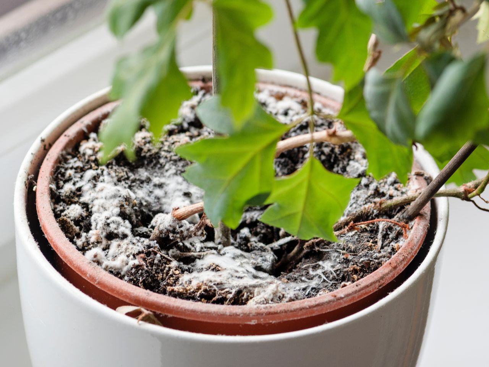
Please compare the plant support stick located at column 222, row 227 and the terracotta inner pot located at column 200, row 309 and say which is nearer to the camera.
the terracotta inner pot

Looking at the picture, what's the actual width of the terracotta inner pot located at column 200, row 309?
123 millimetres

